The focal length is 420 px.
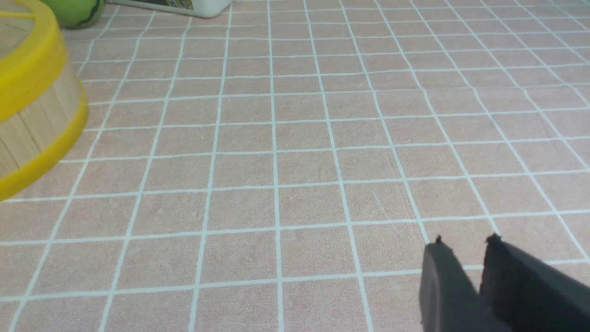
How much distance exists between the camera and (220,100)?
39.1 centimetres

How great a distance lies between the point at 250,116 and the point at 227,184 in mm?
87

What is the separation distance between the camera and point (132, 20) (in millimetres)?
522

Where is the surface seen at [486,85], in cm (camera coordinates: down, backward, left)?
(-8.6, -41.1, -17.8)

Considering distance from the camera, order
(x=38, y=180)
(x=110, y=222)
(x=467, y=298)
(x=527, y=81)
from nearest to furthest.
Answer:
(x=467, y=298), (x=110, y=222), (x=38, y=180), (x=527, y=81)

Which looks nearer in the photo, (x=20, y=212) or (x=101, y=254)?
(x=101, y=254)

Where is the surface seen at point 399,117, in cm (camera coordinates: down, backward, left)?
(-5.0, -37.2, -8.5)

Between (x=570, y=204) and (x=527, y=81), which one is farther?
(x=527, y=81)

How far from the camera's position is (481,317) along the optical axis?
8.1 centimetres

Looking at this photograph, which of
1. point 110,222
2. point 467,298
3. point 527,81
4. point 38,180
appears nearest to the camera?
point 467,298

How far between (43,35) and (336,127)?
0.768 ft

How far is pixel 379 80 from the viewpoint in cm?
42.0

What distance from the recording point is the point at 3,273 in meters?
0.253

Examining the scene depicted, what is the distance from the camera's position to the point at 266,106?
1.259 ft

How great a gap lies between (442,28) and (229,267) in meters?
0.403

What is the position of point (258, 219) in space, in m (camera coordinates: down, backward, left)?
(0.031, -0.285, 0.031)

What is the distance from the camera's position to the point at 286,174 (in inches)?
12.48

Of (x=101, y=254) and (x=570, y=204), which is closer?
(x=101, y=254)

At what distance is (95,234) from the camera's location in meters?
0.275

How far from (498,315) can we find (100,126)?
35.2 cm

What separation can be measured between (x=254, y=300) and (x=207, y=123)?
179 millimetres

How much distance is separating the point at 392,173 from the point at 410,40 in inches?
9.08

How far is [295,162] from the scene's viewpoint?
328 mm
